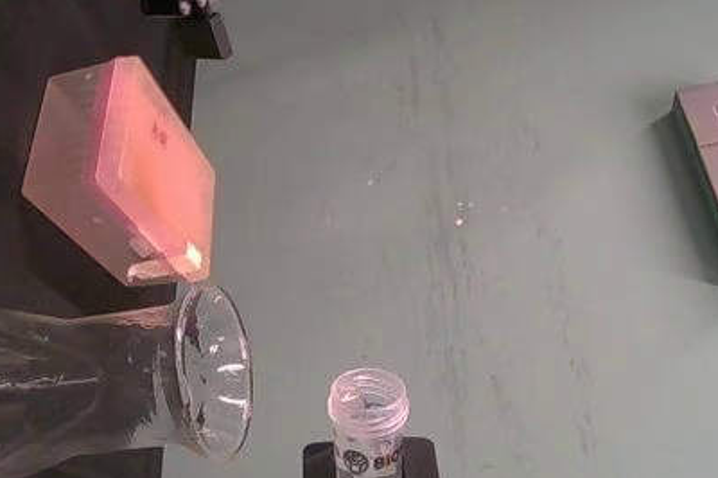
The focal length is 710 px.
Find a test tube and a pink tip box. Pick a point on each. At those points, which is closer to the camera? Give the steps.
Test tube: at (368, 407), depth ≈ 14.8 cm
Pink tip box: at (121, 177), depth ≈ 34.8 cm
Depths: 14.8 < 34.8
Closer: test tube
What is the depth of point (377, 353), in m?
0.811
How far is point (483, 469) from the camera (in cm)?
72.4
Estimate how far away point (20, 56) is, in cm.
36.7
